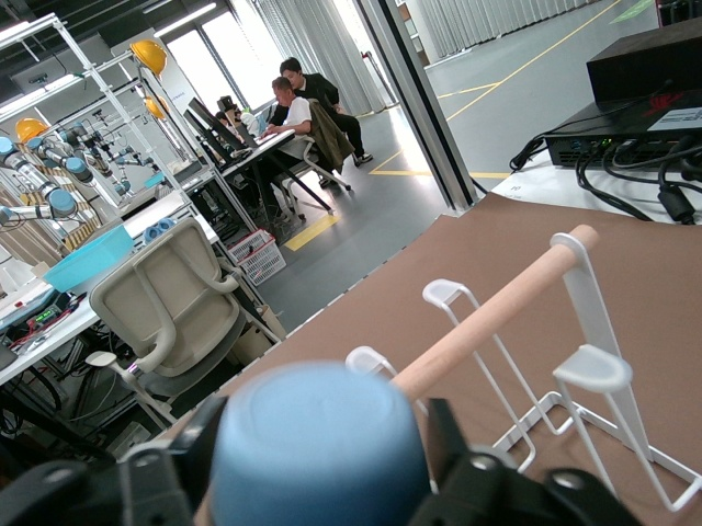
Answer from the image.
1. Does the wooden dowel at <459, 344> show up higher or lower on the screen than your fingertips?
In the image, the wooden dowel at <459, 344> appears higher than the fingertips.
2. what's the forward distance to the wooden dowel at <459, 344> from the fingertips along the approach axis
Roughly 0.025 metres.
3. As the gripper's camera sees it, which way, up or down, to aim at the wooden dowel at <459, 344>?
In the picture, up.
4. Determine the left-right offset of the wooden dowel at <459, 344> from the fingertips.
It's 0.056 metres right.
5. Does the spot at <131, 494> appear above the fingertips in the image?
No.
